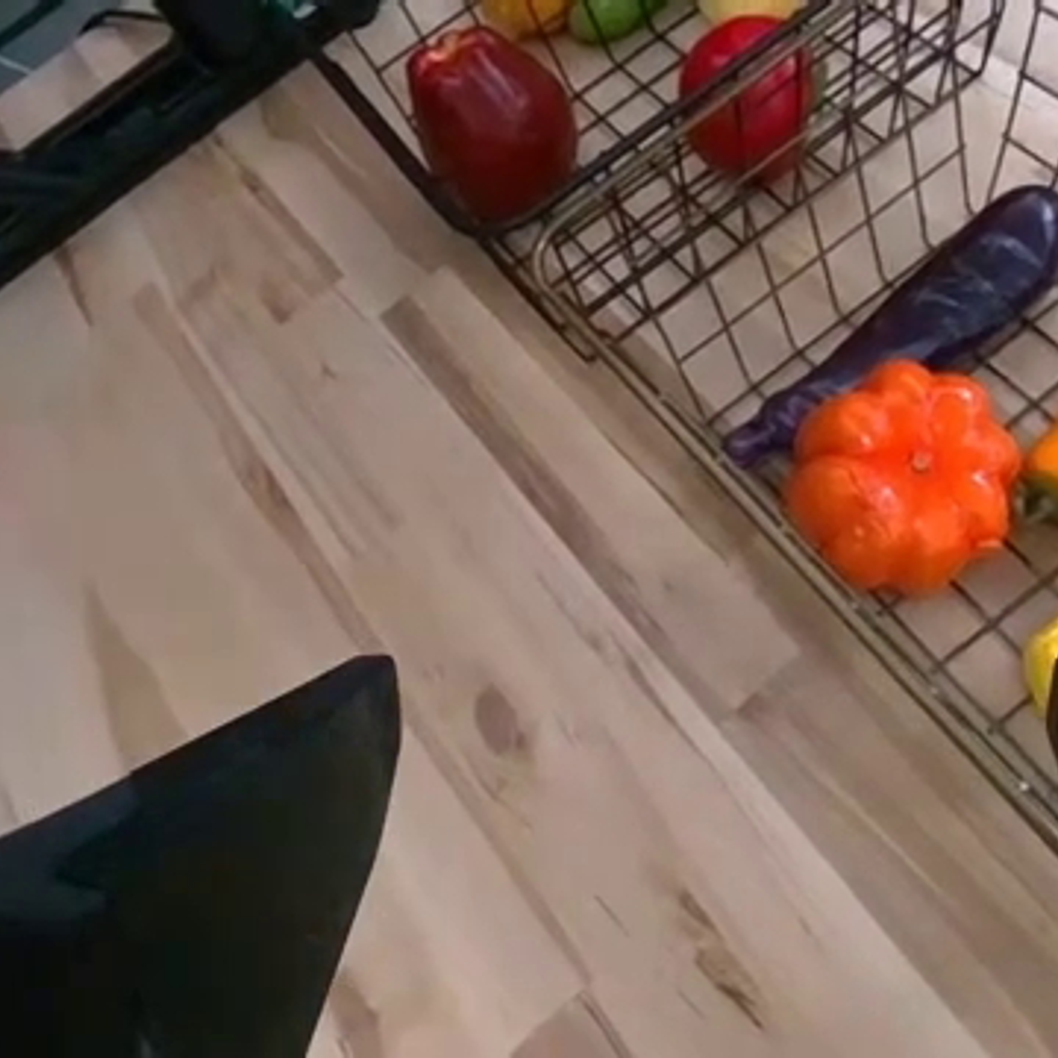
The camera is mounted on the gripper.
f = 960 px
### A graduated filter darkens the photo progressively toward its top edge. Which of the eggplant or the pumpkin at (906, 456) gets darkened more?
the eggplant

### If the pumpkin were pushed to the right in the image, would it end up nearer the photo's centre?
no

